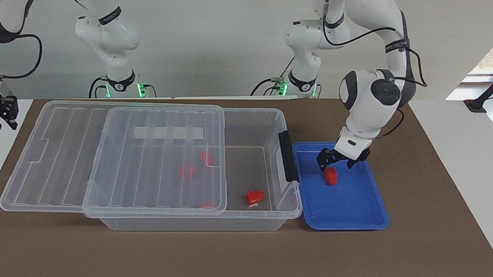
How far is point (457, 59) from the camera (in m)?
1.91
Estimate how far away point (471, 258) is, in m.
0.88
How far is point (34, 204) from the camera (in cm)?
75.1
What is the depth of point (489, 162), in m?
1.10
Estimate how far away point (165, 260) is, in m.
0.86
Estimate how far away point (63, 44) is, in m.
1.69
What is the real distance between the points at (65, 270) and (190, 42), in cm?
136.0
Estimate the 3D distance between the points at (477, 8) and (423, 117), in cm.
96.5
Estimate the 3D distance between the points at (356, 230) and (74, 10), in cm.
166.9
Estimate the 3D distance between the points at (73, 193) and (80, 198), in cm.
2.5
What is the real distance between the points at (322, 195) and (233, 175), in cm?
30.5
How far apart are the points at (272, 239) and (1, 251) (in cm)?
80.4
